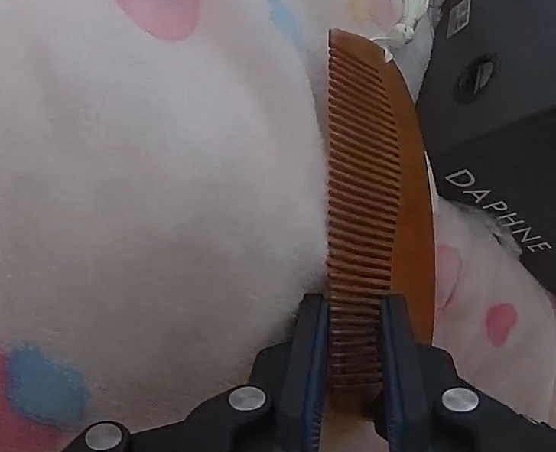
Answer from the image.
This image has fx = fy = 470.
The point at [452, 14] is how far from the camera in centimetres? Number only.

21.4

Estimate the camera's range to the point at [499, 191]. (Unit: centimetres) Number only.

17.7

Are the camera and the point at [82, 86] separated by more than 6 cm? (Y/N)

Y

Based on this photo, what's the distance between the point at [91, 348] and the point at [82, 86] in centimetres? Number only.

5.4

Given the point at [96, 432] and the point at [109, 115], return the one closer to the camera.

point at [96, 432]

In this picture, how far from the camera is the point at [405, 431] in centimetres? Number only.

7.4

